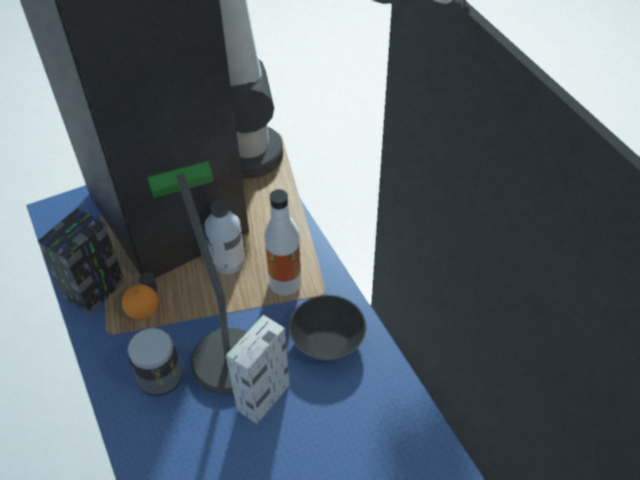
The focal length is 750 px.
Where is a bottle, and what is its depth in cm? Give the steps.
Position in the image: (282, 247)
Opposite edges: (265, 243), (299, 240)
Span in pixels = sqrt((299 - 265)**2 + (243 - 240)**2) = 34 px
Real span ~ 5.7 cm
Depth = focal length * real span / span in pixels = 750 * 5.7 / 34 = 125.7 cm
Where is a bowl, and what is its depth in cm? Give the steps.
Position in the image: (327, 327)
Opposite edges: (327, 295), (327, 360)
Span in pixels = 360 - 295 = 65 px
Real span ~ 11.7 cm
Depth = focal length * real span / span in pixels = 750 * 11.7 / 65 = 135.0 cm
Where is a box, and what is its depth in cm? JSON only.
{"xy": [259, 368], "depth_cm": 110.8}
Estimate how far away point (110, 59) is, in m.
1.036
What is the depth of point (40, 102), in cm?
319.0
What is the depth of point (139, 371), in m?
1.177
